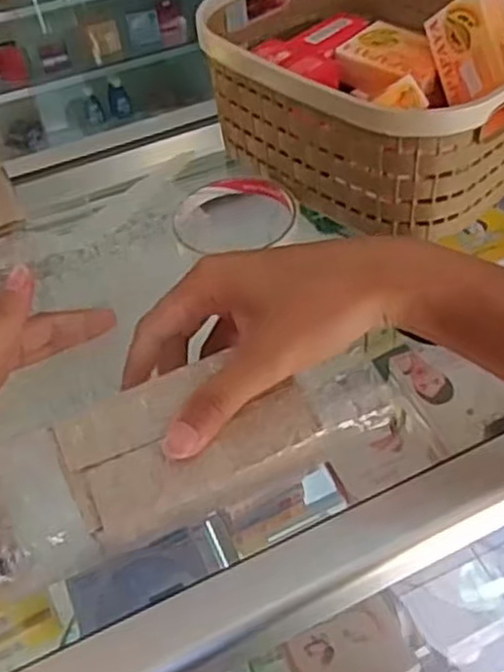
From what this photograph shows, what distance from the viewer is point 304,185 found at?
1.516 ft

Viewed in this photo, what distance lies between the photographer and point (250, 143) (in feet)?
1.59

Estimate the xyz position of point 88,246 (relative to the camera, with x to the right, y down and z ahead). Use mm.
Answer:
(-99, -55, 449)

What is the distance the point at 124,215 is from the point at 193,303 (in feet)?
0.51

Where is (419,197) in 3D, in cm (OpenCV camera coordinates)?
(9.7, -8.0, 41.8)

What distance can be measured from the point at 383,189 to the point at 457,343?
0.477 feet

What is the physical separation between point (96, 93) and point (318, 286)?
1.73 m

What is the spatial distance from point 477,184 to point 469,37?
0.10m

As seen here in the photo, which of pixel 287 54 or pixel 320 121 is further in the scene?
pixel 287 54

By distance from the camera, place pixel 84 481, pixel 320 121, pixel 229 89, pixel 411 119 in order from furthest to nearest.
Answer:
pixel 229 89 > pixel 320 121 > pixel 411 119 > pixel 84 481

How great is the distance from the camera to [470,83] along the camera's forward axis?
1.501 feet

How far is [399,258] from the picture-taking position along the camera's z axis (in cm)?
29.8

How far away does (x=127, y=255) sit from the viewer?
1.482 ft

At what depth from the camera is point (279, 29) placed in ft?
1.71

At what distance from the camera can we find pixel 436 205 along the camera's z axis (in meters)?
0.42

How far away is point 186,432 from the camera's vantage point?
0.30 metres

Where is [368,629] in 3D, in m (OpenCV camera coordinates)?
(0.076, 0.190, 0.486)

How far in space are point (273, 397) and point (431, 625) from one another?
1.14m

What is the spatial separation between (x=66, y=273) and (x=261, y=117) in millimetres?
153

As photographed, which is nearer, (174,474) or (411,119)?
(174,474)

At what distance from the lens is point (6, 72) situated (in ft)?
5.85

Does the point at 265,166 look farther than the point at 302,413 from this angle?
Yes

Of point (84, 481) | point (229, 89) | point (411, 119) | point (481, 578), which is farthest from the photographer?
point (481, 578)
